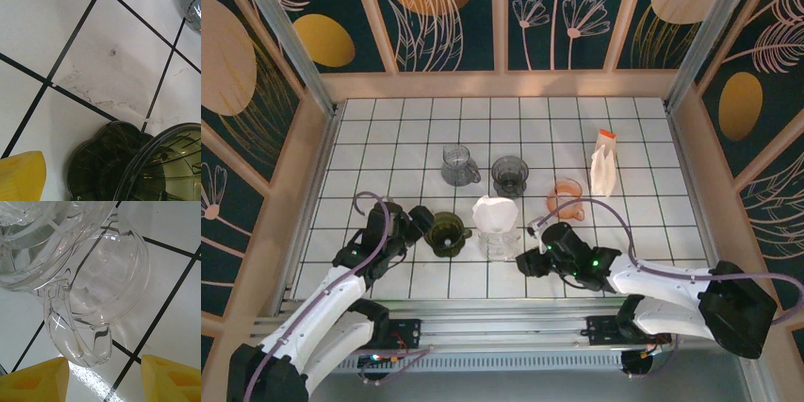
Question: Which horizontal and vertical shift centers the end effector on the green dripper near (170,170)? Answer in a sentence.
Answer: To center the green dripper near (170,170) on the tool axis, the gripper moves 32 mm right and 72 mm down.

